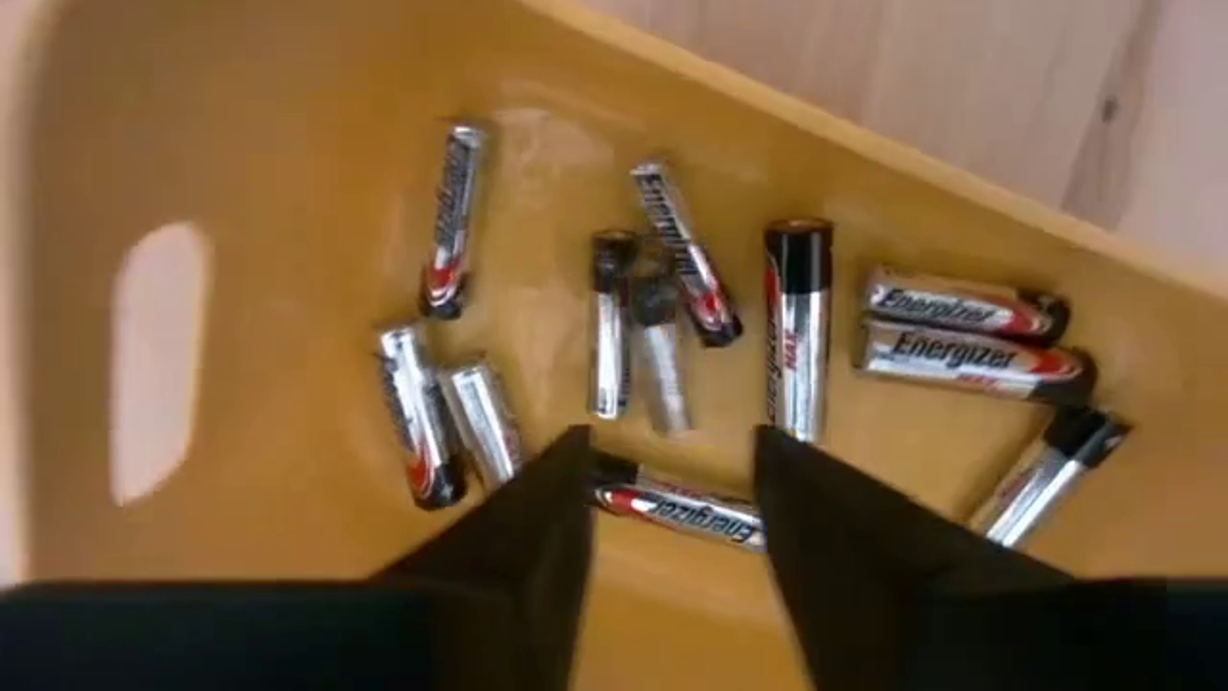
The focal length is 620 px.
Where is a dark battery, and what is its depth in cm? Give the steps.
Position in the image: (795, 238)
Opposite edges: (768, 331), (827, 331)
Span in pixels = 827 - 768 = 59 px
Real span ~ 1.2 cm
Depth = focal length * real span / span in pixels = 620 * 1.2 / 59 = 12.6 cm
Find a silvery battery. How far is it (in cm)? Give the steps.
Position in the image: (474, 396)
Opposite edges: (462, 434), (511, 413)
Span in pixels = sqrt((511 - 462)**2 + (434 - 413)**2) = 53 px
Real span ~ 1.2 cm
Depth = focal length * real span / span in pixels = 620 * 1.2 / 53 = 14.0 cm
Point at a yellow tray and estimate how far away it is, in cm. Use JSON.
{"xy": [223, 123], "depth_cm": 9.2}
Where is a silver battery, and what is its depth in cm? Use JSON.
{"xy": [1085, 432], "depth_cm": 13.4}
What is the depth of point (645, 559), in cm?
15.5
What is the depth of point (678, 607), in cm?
15.4
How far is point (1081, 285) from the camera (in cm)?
12.8
